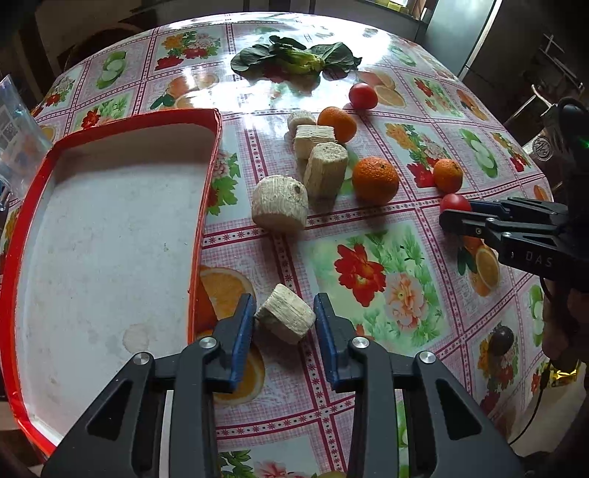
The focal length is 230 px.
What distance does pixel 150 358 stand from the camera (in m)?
0.065

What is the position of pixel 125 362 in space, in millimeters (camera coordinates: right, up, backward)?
(-101, -77, -103)

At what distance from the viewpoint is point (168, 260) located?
0.434 ft

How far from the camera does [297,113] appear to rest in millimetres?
168

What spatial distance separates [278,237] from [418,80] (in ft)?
1.222

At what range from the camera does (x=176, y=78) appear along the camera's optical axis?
20.5 cm

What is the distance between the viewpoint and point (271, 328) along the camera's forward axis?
0.110 meters

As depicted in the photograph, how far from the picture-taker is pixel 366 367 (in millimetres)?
65

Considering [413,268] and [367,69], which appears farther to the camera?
[367,69]

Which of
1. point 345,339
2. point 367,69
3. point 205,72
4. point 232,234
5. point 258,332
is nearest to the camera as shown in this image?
point 345,339

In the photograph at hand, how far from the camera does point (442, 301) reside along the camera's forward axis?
141 millimetres

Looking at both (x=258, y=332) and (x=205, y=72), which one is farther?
(x=205, y=72)

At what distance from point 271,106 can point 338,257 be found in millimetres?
162

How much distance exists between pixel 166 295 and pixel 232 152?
12.0 cm

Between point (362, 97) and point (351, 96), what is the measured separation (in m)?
0.013

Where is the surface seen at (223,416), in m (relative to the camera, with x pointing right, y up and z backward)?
(-0.036, -0.103, -0.101)

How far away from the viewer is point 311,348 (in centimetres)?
12.3
